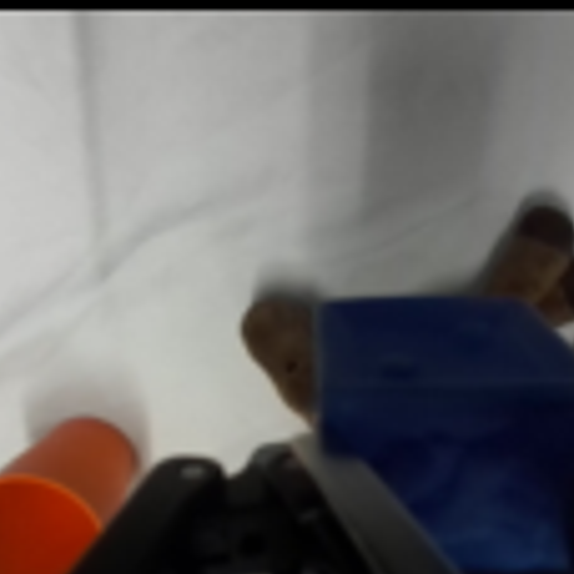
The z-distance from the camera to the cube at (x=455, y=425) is 10.9 cm.
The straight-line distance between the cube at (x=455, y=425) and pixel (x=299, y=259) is 24.2 cm.
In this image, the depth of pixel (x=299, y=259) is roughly 34.6 cm.
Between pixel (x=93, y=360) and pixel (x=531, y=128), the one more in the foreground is pixel (x=531, y=128).
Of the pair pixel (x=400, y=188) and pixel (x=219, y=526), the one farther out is pixel (x=400, y=188).
